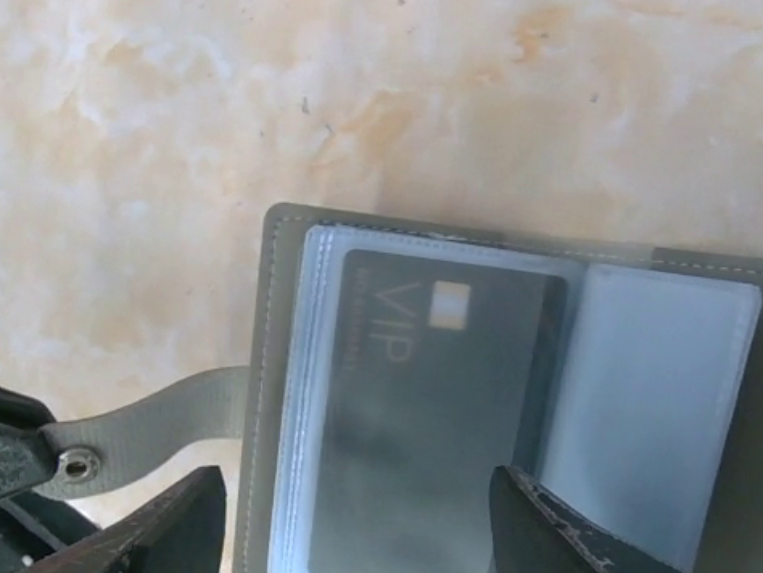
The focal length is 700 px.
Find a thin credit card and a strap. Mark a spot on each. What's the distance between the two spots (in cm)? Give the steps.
Thin credit card: at (448, 324), depth: about 15.7 cm
Strap: at (111, 448), depth: about 16.0 cm
Gap across the image: about 8.2 cm
Depth gap = 16.0 - 15.7 = 0.3 cm
Straight-line distance = sqrt(gap across the image^2 + depth gap^2) = sqrt(8.2^2 + 0.3^2) = 8.2 cm
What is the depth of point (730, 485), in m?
0.157
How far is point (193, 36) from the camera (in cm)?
23.1
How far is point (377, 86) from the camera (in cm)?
19.7
